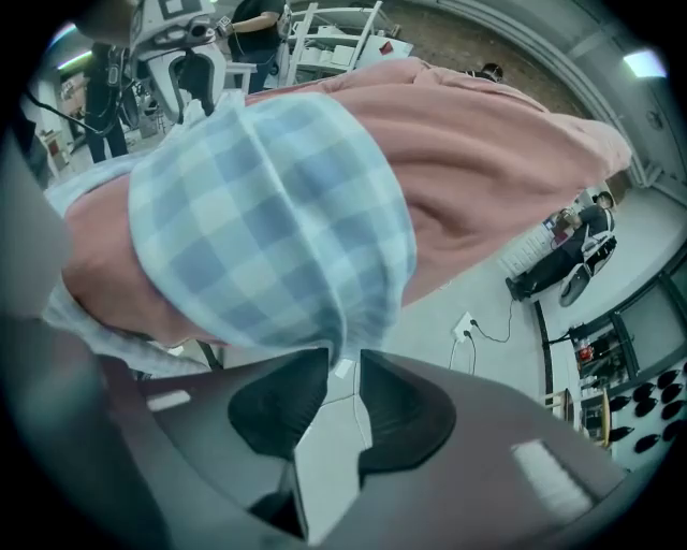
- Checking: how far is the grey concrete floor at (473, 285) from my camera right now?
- approx. 112.5 cm
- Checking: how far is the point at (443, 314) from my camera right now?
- approx. 85.1 cm
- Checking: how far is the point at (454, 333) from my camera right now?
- approx. 79.6 cm
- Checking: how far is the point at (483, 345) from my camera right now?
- approx. 82.3 cm
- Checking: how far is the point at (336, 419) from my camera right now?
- approx. 43.1 cm
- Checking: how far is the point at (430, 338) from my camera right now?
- approx. 73.6 cm
